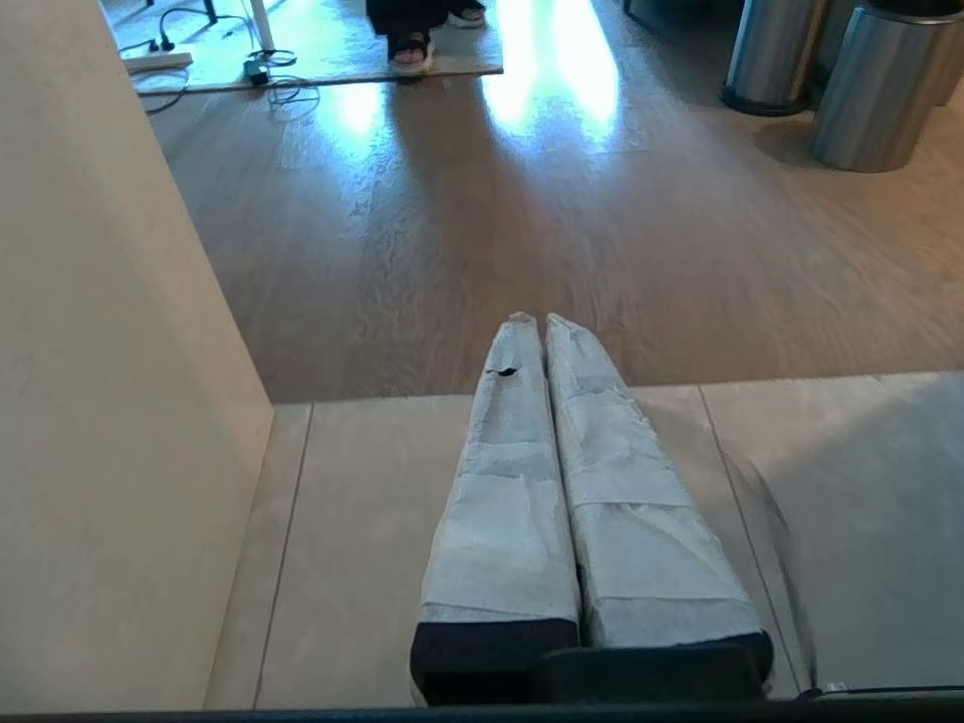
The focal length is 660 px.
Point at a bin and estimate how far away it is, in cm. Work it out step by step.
Location: (891, 71)
Opposite edges: (836, 61), (939, 98)
Span in the image = √((939 - 836)² + (98 - 61)²) = 109 px
True span ≈ 22.2 cm
Distance = focal length · true span / span in the image = 660 · 22.2 / 109 = 134.4 cm
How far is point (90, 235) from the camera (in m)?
0.563
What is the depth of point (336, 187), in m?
1.481
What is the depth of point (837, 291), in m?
1.164
